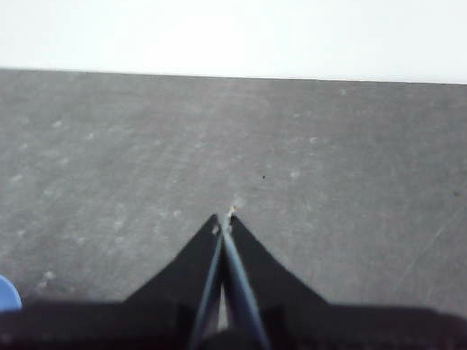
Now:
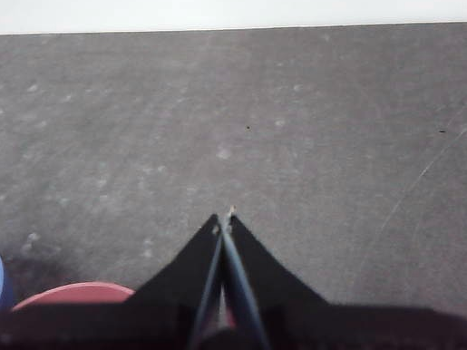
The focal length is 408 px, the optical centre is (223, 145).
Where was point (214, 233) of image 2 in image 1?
on the gripper
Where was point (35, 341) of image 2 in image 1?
on the gripper
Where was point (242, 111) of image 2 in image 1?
[258, 160]
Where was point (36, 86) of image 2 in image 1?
[61, 122]
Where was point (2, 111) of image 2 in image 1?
[26, 145]
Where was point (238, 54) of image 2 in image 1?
[257, 103]
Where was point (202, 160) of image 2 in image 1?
[218, 207]
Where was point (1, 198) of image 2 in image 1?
[20, 233]
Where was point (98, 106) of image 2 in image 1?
[119, 146]
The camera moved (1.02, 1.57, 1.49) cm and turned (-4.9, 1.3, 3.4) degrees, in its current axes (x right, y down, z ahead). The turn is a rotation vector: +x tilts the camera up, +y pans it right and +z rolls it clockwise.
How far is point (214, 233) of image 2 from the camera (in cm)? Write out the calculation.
Same point in image 1: it moves with the camera, so can't triangulate
Depth ≈ 11.1 cm
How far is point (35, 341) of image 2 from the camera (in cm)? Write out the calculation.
Same point in image 1: it moves with the camera, so can't triangulate
Depth ≈ 5.2 cm
